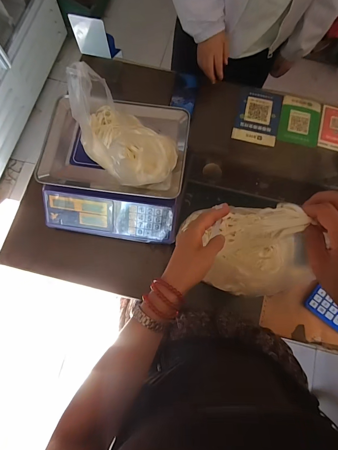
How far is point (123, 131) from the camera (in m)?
0.433
